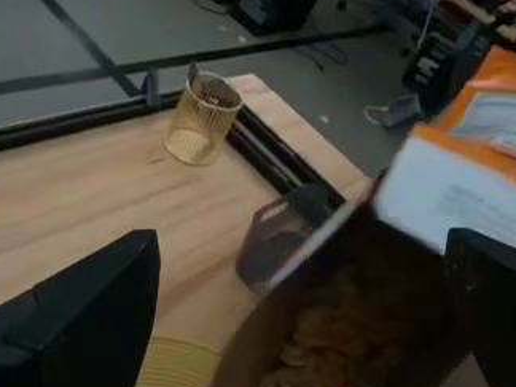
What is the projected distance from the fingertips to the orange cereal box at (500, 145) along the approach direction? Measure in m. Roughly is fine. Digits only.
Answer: 0.09
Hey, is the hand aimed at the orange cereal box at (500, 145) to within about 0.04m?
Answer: No
